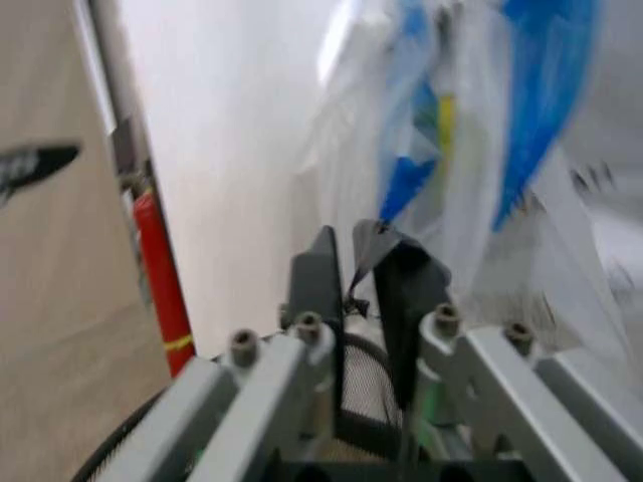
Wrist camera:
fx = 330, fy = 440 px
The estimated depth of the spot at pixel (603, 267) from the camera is 253 mm.
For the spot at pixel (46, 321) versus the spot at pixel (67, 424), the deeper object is the spot at pixel (46, 321).
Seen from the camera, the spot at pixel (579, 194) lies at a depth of 263 mm.
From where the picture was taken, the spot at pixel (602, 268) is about 254 mm away.
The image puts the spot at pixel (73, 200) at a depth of 1782 mm.
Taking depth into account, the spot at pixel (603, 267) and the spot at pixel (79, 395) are 1328 mm apart.
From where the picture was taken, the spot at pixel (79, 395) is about 1054 mm away.
